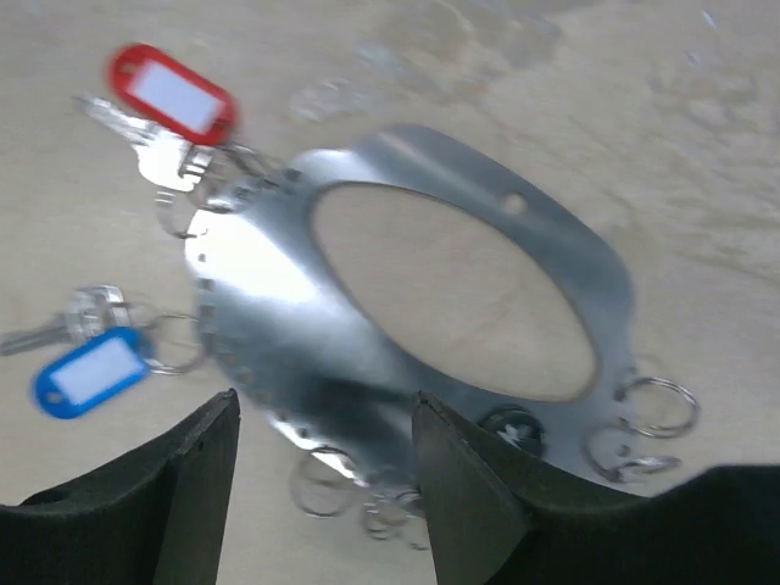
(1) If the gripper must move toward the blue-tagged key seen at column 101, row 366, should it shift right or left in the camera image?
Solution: Left
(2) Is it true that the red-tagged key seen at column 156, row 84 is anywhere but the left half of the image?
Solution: No
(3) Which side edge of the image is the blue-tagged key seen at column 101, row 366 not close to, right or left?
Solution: Right
